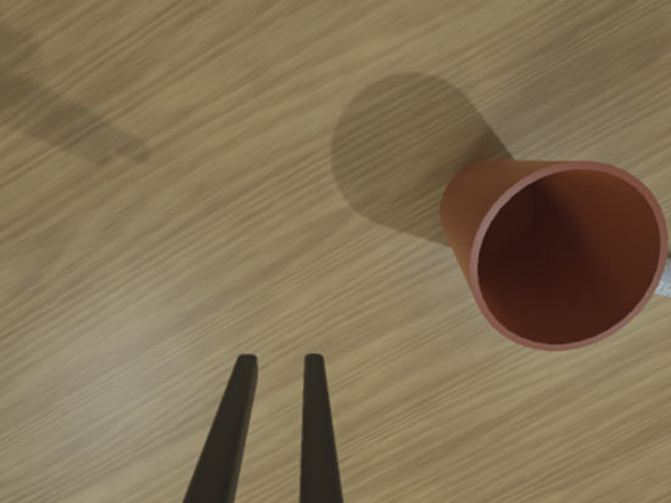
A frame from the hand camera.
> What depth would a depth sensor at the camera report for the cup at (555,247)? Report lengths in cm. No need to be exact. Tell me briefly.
The cup at (555,247) sits about 26 centimeters away.
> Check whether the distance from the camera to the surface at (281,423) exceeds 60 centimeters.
nope
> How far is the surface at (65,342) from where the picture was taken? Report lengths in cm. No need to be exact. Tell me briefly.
About 29 centimeters.
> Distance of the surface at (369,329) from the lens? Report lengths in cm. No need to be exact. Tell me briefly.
Its depth is about 30 centimeters.
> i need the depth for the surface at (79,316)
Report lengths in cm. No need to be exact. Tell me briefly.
Looks like 29 centimeters.
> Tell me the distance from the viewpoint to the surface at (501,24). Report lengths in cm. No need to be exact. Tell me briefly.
The depth is 25 centimeters.
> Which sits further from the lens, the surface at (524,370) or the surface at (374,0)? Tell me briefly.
That's the surface at (524,370).
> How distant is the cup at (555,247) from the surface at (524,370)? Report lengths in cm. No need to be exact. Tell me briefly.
About 9 centimeters, straight-line.
